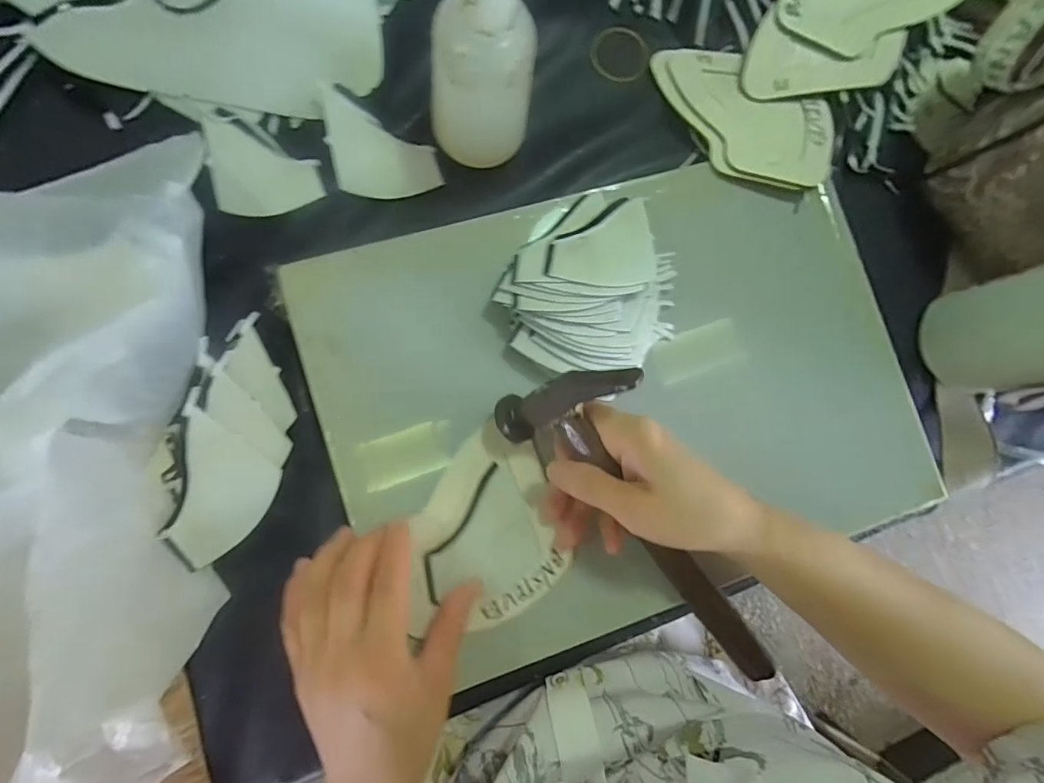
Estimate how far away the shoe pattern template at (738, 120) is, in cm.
36.6
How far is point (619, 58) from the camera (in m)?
0.38
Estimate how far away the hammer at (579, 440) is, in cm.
29.2
